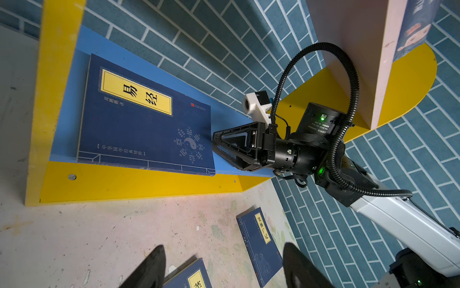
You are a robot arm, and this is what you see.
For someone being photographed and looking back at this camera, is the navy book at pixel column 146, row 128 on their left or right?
right
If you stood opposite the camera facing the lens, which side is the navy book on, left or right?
right
